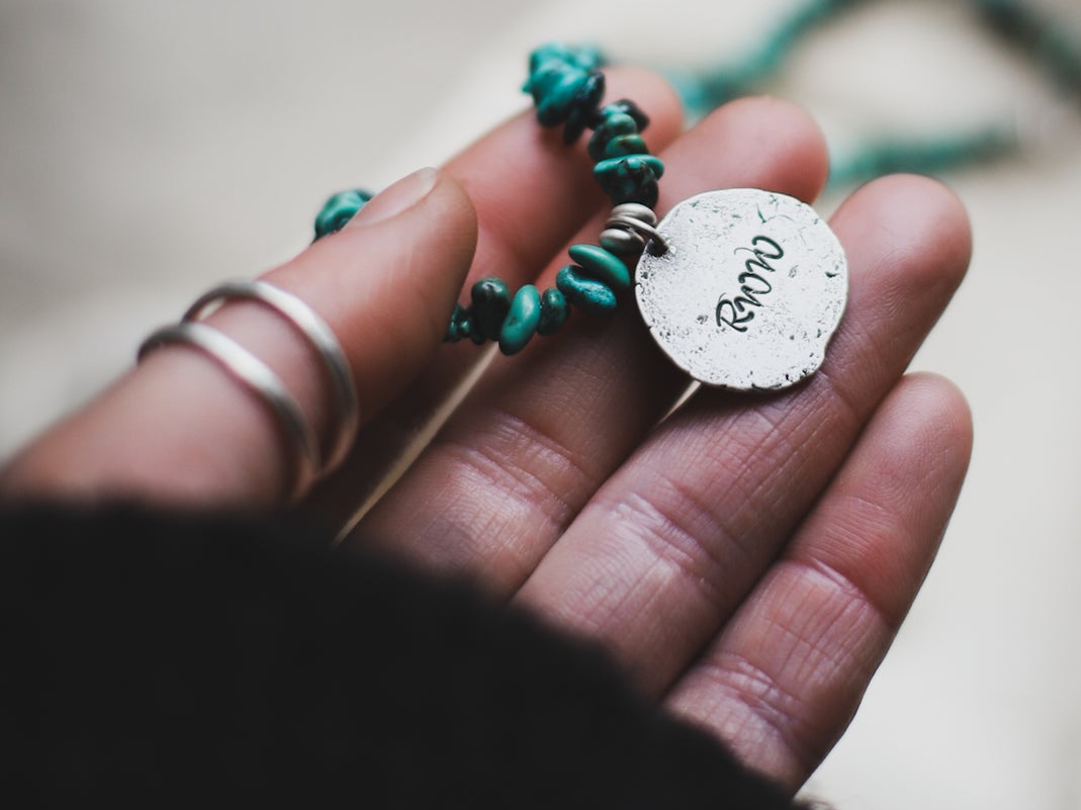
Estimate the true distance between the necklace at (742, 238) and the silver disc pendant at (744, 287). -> 0.8 centimeters
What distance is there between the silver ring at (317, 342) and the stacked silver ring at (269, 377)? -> 0.5 centimeters
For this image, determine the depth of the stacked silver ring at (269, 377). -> 17.5 centimeters
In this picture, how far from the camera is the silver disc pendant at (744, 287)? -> 20.7 centimeters
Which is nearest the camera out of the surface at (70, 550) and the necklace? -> the surface at (70, 550)
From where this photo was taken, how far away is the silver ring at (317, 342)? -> 17.7 centimeters
